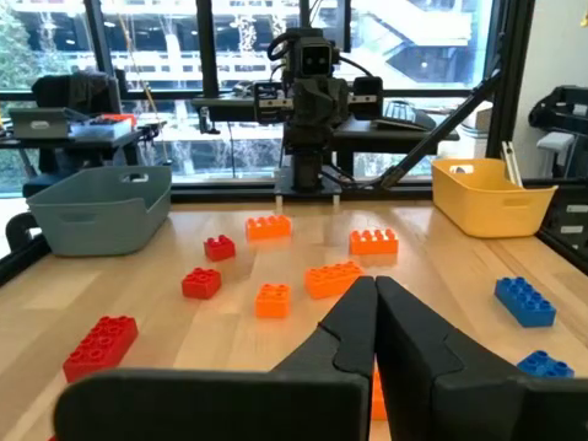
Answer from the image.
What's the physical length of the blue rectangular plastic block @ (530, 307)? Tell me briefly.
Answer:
Estimated 6.5 cm.
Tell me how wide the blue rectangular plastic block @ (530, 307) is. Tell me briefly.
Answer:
Close to 3.5 cm.
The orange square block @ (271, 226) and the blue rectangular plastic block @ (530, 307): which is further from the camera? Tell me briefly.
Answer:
It's the orange square block.
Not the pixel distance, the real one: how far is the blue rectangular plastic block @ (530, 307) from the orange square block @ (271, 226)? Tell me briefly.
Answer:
About 36.6 cm apart.
